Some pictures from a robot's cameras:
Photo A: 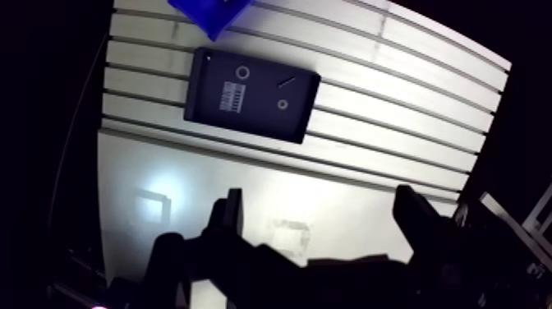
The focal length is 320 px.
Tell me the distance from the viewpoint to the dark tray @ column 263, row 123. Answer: 553 millimetres
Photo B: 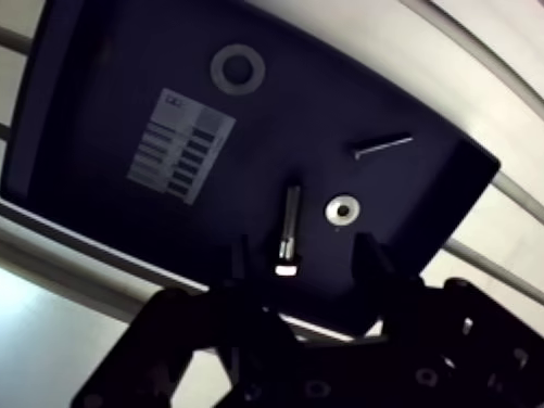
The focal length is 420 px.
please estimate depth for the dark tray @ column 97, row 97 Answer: 181 millimetres
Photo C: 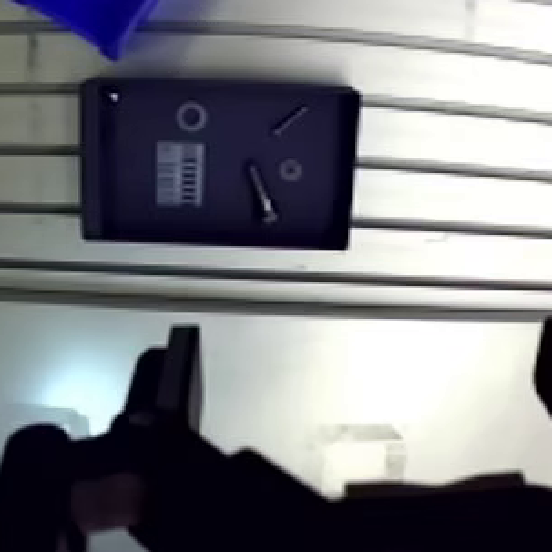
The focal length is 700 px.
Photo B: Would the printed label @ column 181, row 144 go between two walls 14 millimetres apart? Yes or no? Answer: no
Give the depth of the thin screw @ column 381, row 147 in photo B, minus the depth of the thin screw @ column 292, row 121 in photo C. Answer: -348 millimetres
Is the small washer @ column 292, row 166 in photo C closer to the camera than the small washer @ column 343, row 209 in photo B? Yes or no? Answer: no
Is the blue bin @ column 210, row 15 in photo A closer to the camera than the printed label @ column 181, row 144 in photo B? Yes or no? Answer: no
